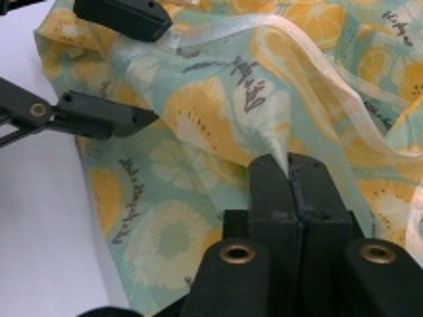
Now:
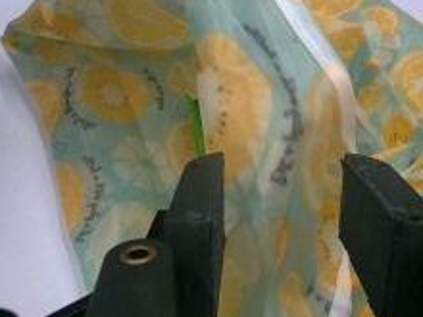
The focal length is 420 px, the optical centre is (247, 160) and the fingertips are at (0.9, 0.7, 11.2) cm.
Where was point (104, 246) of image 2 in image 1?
[145, 246]
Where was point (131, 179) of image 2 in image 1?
[171, 179]
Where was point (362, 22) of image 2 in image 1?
[406, 1]
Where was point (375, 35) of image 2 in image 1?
[422, 15]
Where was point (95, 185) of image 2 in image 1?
[133, 187]
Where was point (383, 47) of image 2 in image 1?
out of view
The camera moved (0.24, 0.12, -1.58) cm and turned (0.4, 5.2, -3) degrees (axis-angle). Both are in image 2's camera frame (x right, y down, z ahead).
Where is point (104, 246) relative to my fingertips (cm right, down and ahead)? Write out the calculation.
Same point in image 1: (145, 246)
Lens distortion: small
Without the rotation = (145, 246) rotated by (-0.4, -5.2, 3) degrees = (99, 245)
Parallax in x = 99 − 104 = -5 px, too small to triangulate
Estimated depth ≈ 21.0 cm
Right of the camera = (x − centre x) × depth / focal length = (104 − 247) × 21.0 / 420 = -7.2 cm
Down from the camera = (y − centre y) × depth / focal length = (246 − 160) × 21.0 / 420 = 4.3 cm
Offset = (right, down, depth) − fingertips = (-7.2, 4.3, 21.0) − (0.9, 0.7, 11.2) = (-8.1, 3.6, 9.8) cm
Is that point where the fingertips would close? no
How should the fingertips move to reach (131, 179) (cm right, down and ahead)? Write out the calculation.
Same point in image 1: (171, 179)
Lens distortion: small
Without the rotation = (171, 179) rotated by (-0.4, -5.2, 3) degrees = (130, 177)
Parallax in y = 177 − 179 = -2 px, too small to triangulate
Estimated depth ≈ 23.2 cm
Right of the camera = (x − centre x) × depth / focal length = (131 − 247) × 23.2 / 420 = -6.4 cm
Down from the camera = (y − centre y) × depth / focal length = (179 − 160) × 23.2 / 420 = 1.0 cm
Offset = (right, down, depth) − fingertips = (-6.4, 1.0, 23.2) − (0.9, 0.7, 11.2) = (-7.3, 0.3, 12.0) cm
Is that point where the fingertips would close? no
